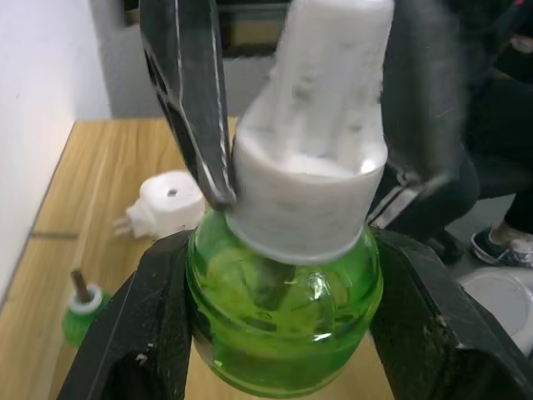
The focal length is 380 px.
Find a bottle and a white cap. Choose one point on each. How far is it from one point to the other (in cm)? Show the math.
Bottle: pixel (285, 275), depth ≈ 6.5 cm
White cap: pixel (310, 153), depth ≈ 5.6 cm
Gap across the image ≈ 2.0 cm
Depth gap = 6.5 - 5.6 = 0.9 cm
Straight-line distance = √(gap across the image² + depth gap²) = √(2.0² + 0.9²) = 2.2 cm
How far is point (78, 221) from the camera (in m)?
0.372
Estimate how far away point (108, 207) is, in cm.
39.1
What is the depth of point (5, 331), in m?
0.281
